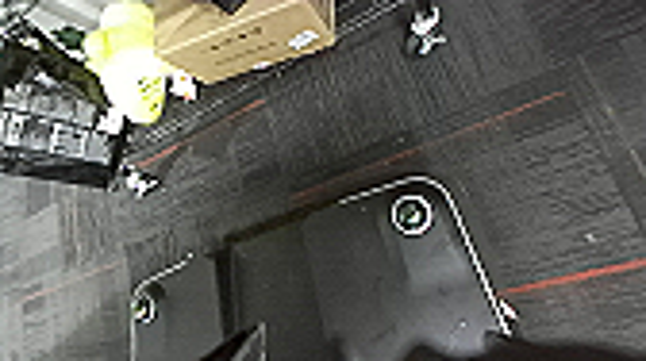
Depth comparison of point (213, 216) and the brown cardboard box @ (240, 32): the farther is point (213, 216).
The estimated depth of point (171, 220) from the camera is 40.4 in.
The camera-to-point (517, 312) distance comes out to 24.8 in.
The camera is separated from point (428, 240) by 17.7 in.
